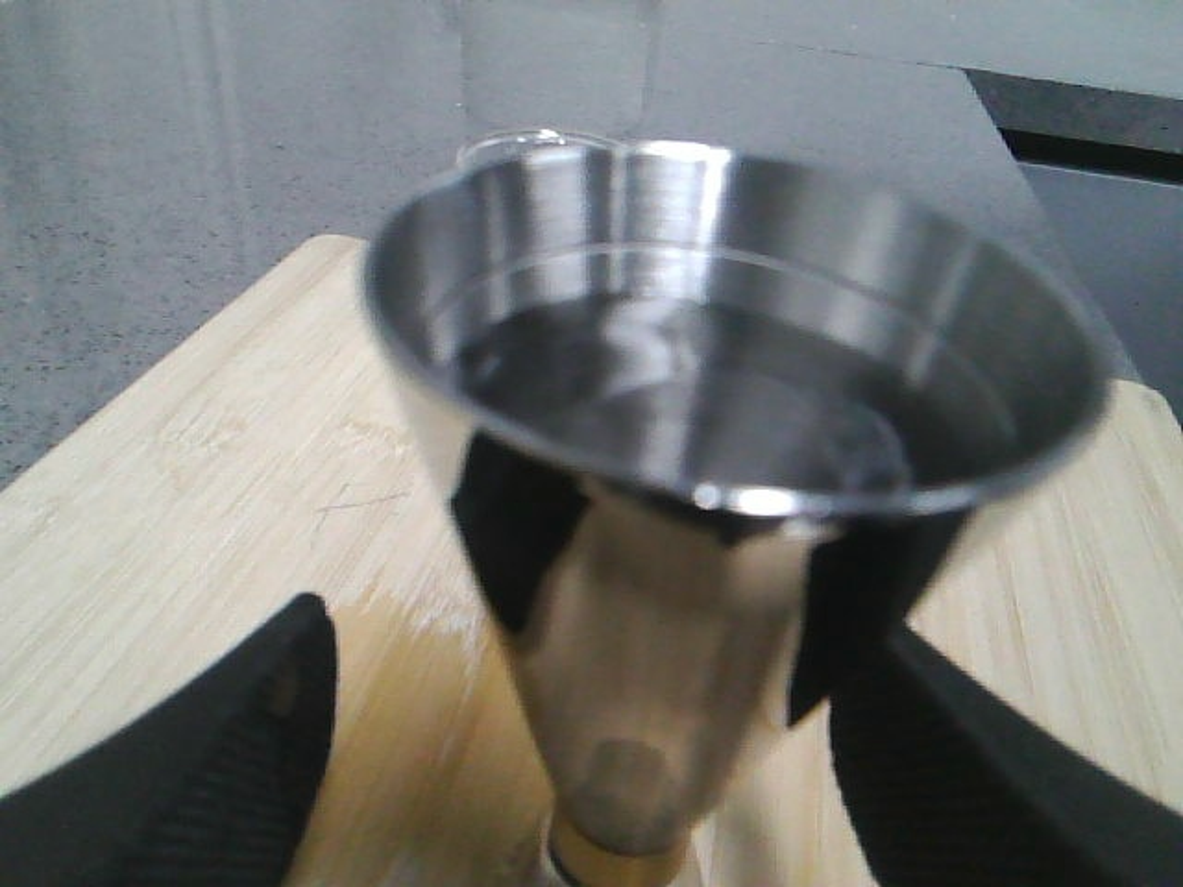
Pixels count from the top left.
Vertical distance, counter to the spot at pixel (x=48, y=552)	0.7 inches
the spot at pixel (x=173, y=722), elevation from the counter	3.4 inches
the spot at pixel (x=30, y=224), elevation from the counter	0.0 inches
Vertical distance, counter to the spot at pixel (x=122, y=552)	0.7 inches
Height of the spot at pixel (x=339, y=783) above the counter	0.7 inches
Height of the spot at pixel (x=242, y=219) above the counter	0.0 inches
